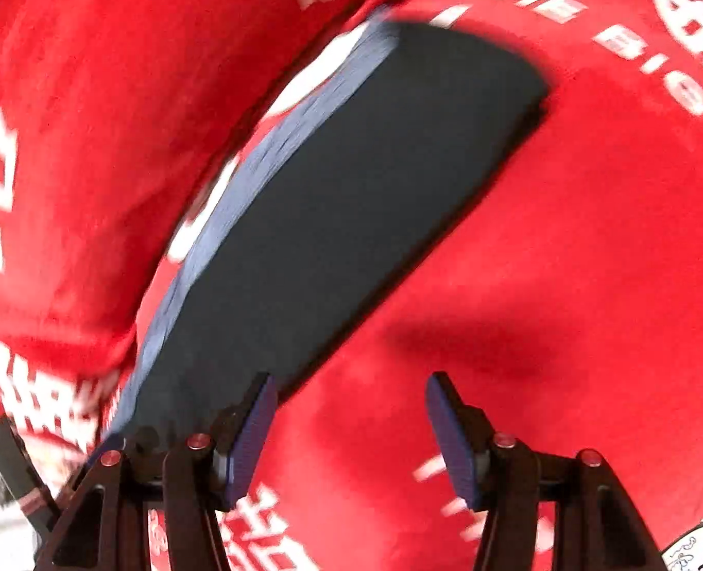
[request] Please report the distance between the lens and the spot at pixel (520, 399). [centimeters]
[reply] Approximately 13.2cm.
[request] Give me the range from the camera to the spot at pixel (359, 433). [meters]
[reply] I'd say 0.173m.
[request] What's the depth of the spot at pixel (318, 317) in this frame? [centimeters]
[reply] I'd say 18.7cm.
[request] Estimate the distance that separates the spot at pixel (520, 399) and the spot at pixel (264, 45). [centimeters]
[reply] roughly 29.5cm
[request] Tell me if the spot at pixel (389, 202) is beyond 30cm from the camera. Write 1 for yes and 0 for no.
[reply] 0
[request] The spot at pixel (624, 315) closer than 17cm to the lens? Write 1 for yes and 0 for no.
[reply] 1
